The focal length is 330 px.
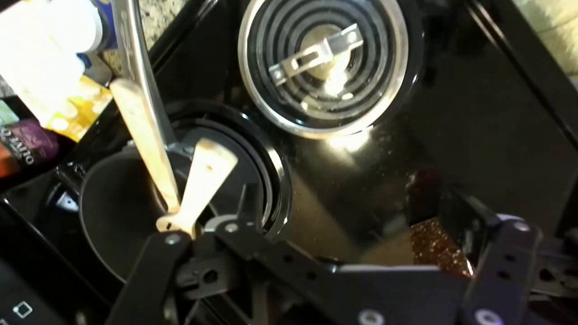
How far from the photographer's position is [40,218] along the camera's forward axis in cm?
52.6

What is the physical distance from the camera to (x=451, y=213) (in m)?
0.151

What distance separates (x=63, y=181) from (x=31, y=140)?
79 mm

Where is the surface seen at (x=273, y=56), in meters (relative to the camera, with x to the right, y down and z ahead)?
(-0.019, -0.115, 0.354)

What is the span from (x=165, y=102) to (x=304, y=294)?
1.321 ft

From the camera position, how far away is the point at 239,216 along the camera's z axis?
0.411ft

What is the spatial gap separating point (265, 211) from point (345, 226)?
4.09 inches

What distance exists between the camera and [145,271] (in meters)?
0.092

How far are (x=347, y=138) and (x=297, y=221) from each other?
0.134m

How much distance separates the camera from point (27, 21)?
0.438 meters

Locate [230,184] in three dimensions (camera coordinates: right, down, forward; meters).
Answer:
(-0.068, 0.023, 0.377)

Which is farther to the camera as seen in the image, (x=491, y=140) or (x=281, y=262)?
(x=491, y=140)

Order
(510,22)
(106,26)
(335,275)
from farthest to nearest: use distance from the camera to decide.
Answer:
(106,26), (510,22), (335,275)

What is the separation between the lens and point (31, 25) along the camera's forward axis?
1.432 ft

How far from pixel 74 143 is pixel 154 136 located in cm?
36.3

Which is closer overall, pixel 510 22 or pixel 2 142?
pixel 510 22

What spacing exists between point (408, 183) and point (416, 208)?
3.2 cm

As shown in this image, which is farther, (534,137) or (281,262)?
(534,137)

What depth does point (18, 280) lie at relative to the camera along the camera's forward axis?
0.401 meters

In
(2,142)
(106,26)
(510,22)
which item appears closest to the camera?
(510,22)

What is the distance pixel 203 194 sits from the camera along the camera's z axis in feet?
0.883

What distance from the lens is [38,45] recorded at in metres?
0.440

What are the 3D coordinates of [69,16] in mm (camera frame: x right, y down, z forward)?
(-260, -174, 391)
